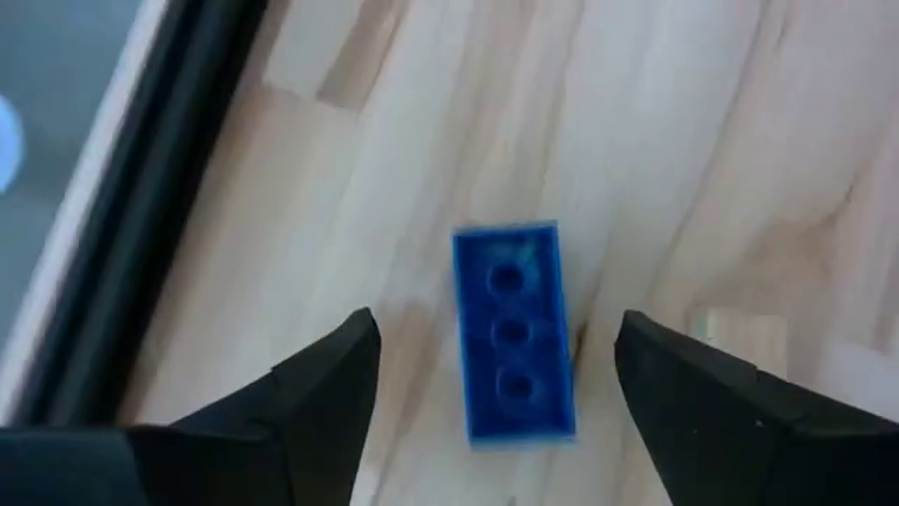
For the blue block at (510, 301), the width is 31 mm.
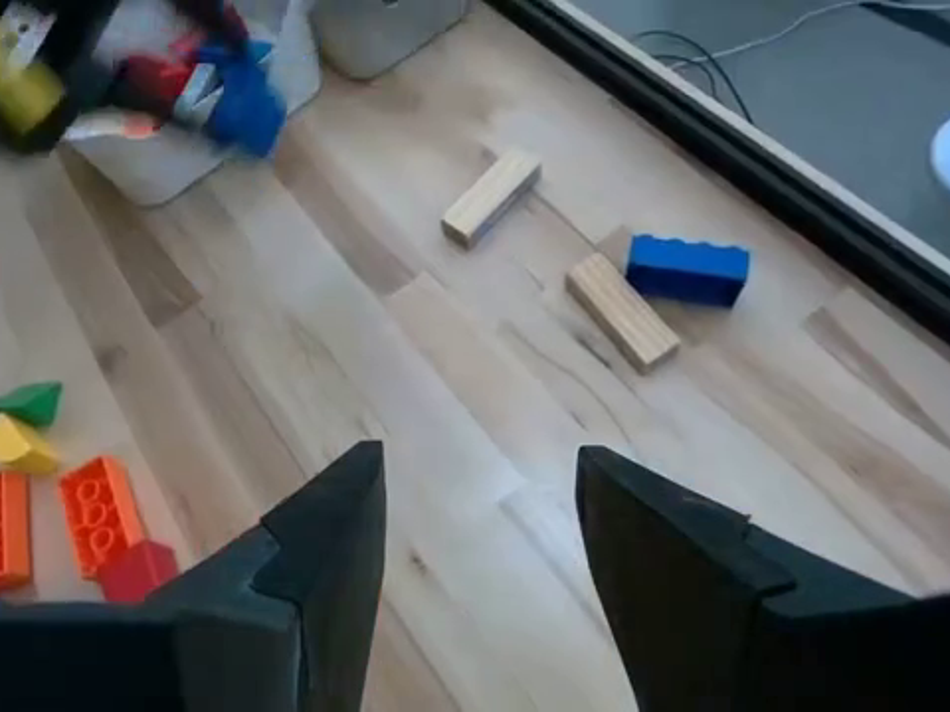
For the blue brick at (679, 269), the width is 33 mm.
